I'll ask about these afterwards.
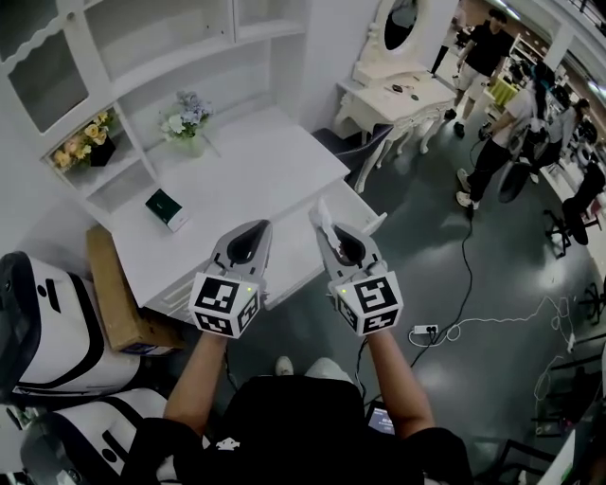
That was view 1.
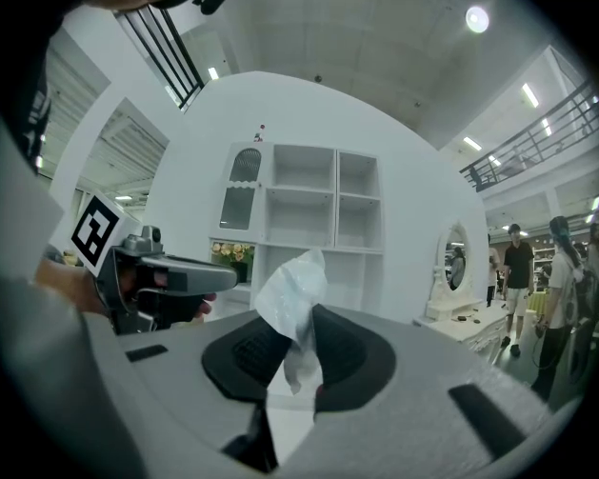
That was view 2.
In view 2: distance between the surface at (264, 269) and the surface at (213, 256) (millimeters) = 326
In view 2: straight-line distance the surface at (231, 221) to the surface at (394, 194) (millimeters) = 1221
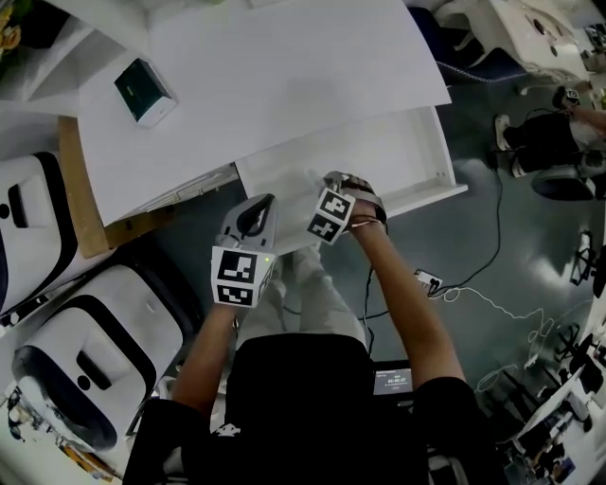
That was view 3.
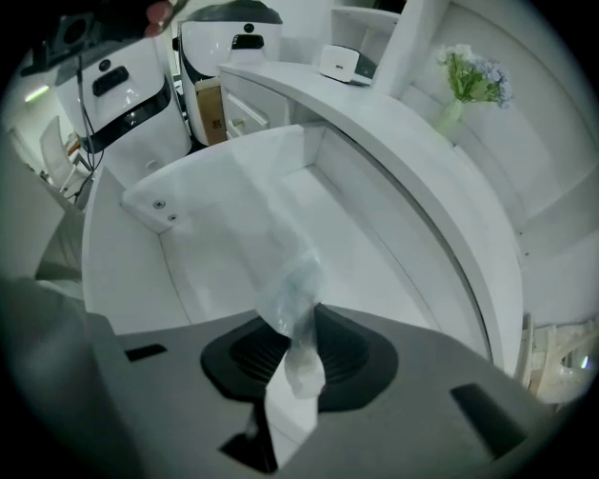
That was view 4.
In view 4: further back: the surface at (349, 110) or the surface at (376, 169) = surface at (376, 169)
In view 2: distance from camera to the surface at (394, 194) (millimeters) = 1019
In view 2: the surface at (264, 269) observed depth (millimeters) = 924
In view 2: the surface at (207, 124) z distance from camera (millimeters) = 1141
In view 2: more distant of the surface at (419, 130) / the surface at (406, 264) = surface at (419, 130)
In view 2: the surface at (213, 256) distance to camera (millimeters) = 756
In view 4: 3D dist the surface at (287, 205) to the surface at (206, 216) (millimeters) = 119
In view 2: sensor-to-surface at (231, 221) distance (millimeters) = 756
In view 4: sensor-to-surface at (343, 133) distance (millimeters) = 186
